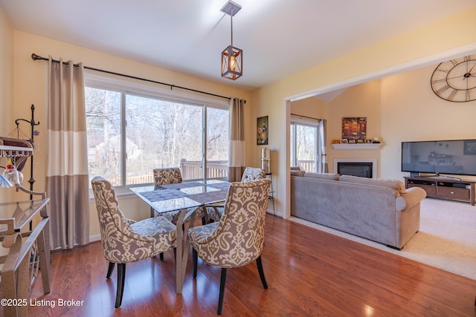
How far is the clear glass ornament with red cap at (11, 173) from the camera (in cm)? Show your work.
Edges: (7, 158), (22, 182)
True size ≈ 19.6 cm
Size in pixels = √((22 − 7)² + (182 − 158)²) = 28 px
Focal length ≈ 200 px
Depth = focal length × true size / size in pixels = 200 × 19.6 / 28 = 140.0 cm
